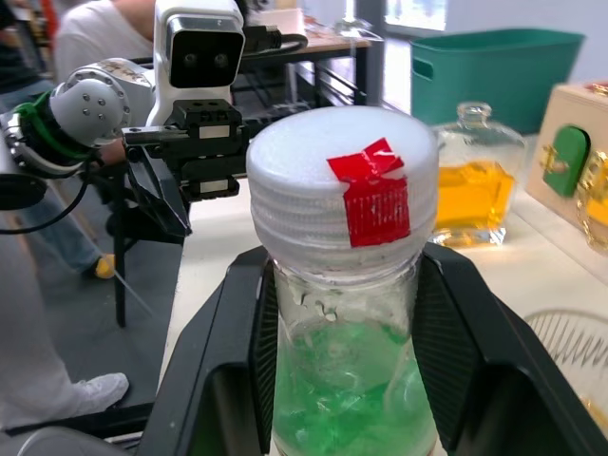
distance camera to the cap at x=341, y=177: 60 mm
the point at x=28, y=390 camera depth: 849 mm
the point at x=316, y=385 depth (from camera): 90 mm
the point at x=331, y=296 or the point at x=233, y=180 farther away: The point at x=233, y=180
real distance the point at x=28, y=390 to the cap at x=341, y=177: 1092 mm
